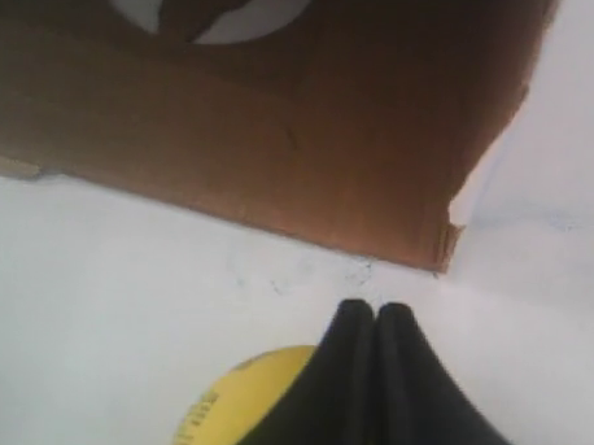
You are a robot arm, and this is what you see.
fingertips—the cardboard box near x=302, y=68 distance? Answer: Around 130 millimeters.
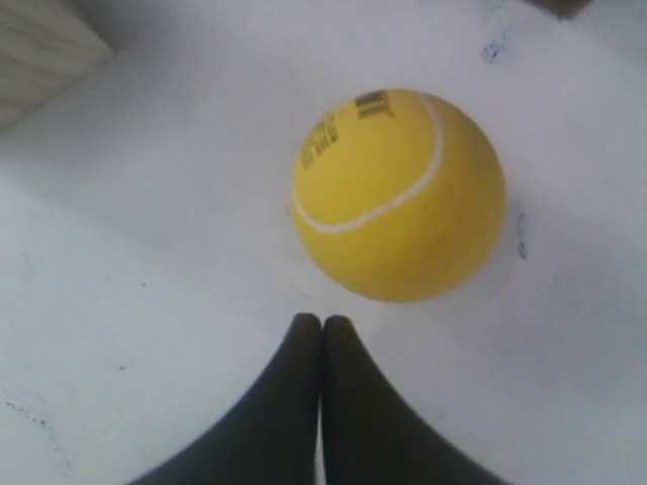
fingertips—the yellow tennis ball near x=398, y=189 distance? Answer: Around 45 millimeters.
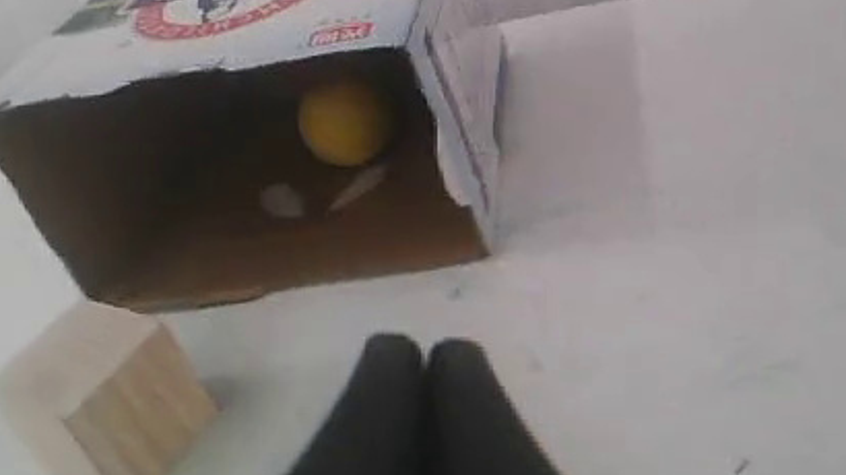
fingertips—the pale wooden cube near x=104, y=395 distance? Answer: Around 346 millimeters.
